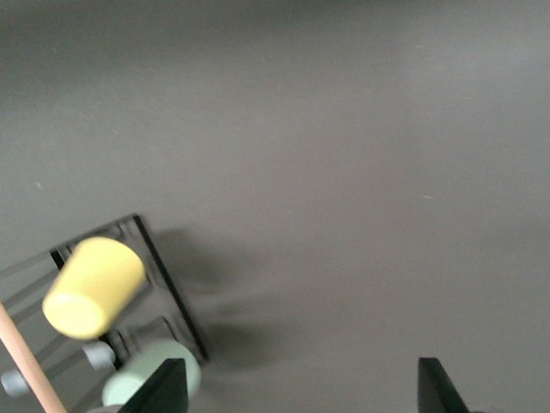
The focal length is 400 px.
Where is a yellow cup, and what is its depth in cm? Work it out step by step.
Pixel: (101, 276)
Endpoints: (62, 333), (124, 244)
Size in the image = √((124 - 62)² + (333 - 244)²) = 108 px
Actual size ≈ 11.0 cm
Distance from the camera = focal length × actual size / size in the image = 400 × 11.0 / 108 = 40.7 cm
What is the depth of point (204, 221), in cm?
50.6
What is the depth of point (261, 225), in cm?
50.3
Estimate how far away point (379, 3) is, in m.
0.429
